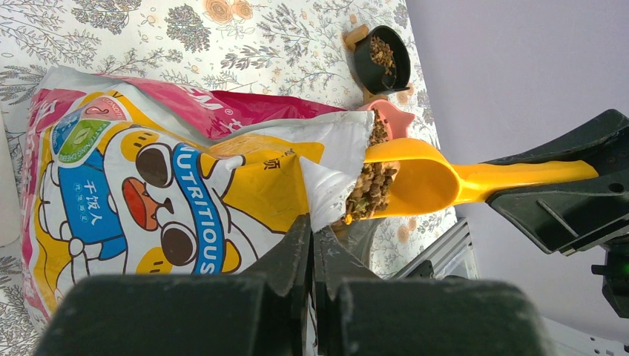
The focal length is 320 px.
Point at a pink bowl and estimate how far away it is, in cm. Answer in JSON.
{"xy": [398, 118], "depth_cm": 61.7}
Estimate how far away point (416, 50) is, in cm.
77.7
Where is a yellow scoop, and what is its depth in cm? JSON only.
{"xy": [435, 185], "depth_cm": 22.4}
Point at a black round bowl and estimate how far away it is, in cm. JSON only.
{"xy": [380, 83], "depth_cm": 60.0}
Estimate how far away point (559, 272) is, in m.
0.736
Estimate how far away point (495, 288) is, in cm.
3.3
